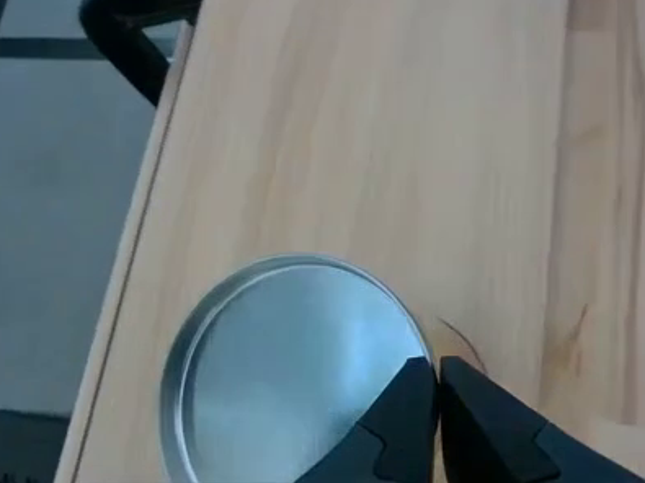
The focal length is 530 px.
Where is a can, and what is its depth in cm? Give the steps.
Location: (299, 338)
Endpoints: (162, 440), (395, 295)
Size in pixels = √((395 - 162)² + (440 - 295)²) = 274 px
True size ≈ 7.0 cm
Depth = focal length × true size / size in pixels = 530 × 7.0 / 274 = 13.5 cm
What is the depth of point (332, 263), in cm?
13.3
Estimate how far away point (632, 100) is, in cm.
27.6
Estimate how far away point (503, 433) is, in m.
0.072
